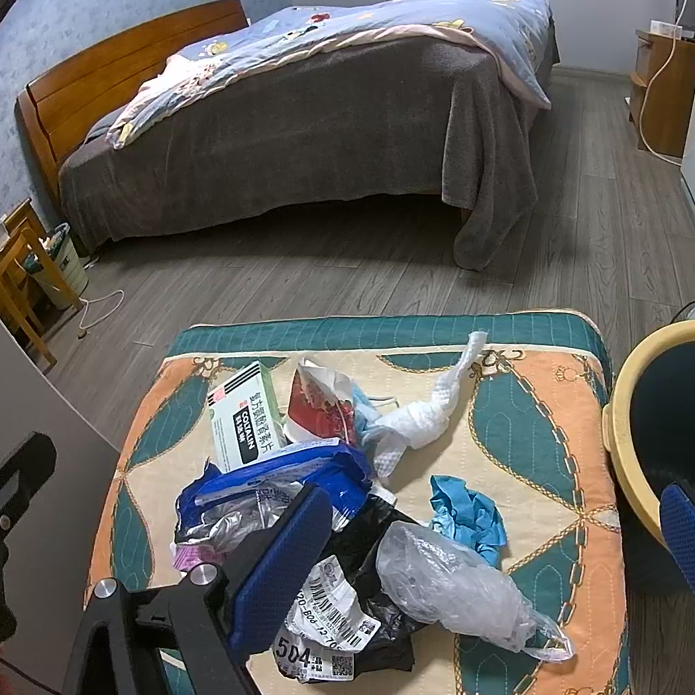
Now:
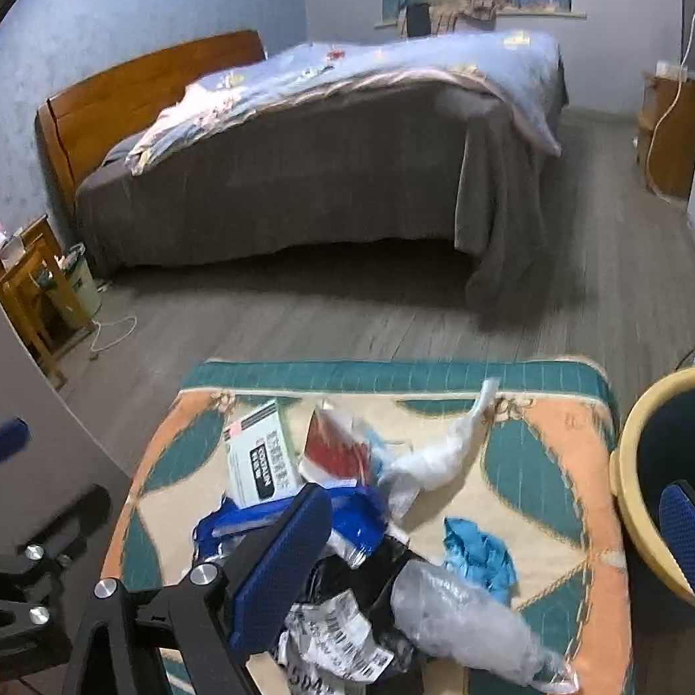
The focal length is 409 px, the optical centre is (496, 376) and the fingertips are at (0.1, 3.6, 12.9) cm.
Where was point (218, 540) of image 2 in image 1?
[202, 508]
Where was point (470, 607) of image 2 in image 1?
[459, 571]
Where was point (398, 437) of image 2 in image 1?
[383, 394]
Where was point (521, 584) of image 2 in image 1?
[512, 545]
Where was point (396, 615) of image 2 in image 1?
[382, 580]
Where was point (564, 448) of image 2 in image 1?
[555, 401]
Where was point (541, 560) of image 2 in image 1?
[532, 519]
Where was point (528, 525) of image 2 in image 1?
[518, 482]
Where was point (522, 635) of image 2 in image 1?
[513, 601]
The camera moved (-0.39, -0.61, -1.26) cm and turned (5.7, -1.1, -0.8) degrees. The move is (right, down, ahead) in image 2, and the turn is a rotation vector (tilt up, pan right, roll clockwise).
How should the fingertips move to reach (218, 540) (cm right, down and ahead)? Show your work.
Match in image 1: (202, 508)
Lens distortion: too large to triangulate
Depth by eye ~ 22.3 cm
Right of the camera ~ -19.6 cm
Down from the camera ~ 11.6 cm
From the fingertips = (right, down, depth) - fingertips = (-19.6, 11.6, 22.3) - (0.1, 3.6, 12.9) = (-19.7, 8.0, 9.4) cm
Between the fingers? no
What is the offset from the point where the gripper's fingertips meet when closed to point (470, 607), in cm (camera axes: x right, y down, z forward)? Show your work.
Match in image 1: (459, 571)
Lens distortion: too large to triangulate
Depth by eye ~ 19.9 cm
Right of the camera ~ -1.4 cm
Down from the camera ~ 12.7 cm
From the fingertips = (right, down, depth) - fingertips = (-1.4, 12.7, 19.9) - (0.1, 3.6, 12.9) = (-1.5, 9.1, 7.0) cm
Between the fingers? no
